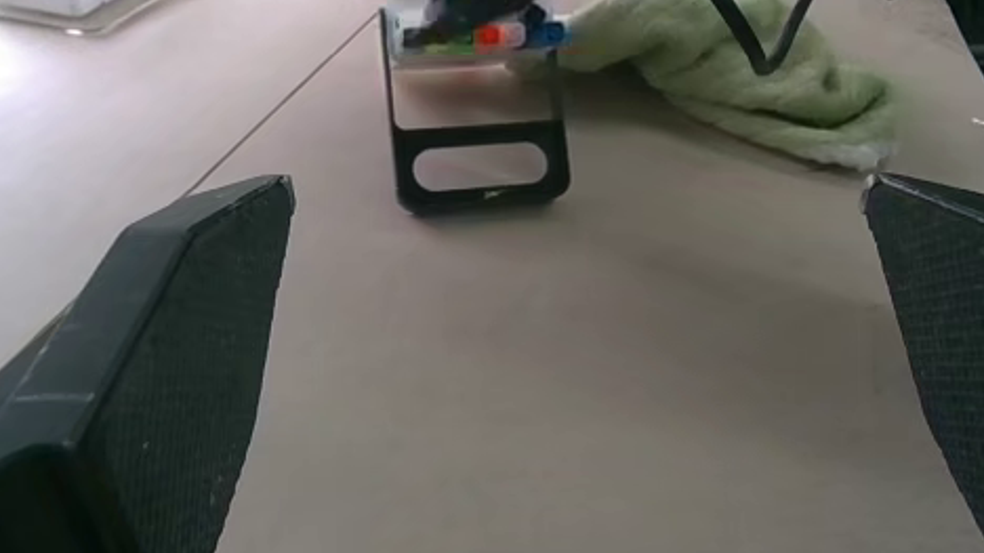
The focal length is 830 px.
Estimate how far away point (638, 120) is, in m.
0.432
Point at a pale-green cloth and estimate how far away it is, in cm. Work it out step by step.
Pixel: (825, 112)
Edges: (591, 5), (894, 124)
Size in the image = √((894 - 591)² + (124 - 5)²) = 326 px
Actual size ≈ 16.0 cm
Depth = focal length · actual size / size in the image = 830 · 16.0 / 326 = 40.7 cm
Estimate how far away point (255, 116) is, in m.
0.419
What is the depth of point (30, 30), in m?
0.487
